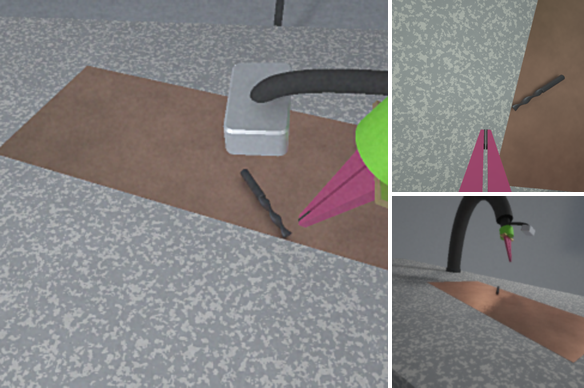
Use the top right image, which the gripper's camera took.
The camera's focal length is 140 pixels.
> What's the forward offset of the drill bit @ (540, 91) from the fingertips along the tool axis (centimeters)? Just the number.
12.9
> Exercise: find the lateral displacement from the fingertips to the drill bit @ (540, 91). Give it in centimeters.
right 9.9
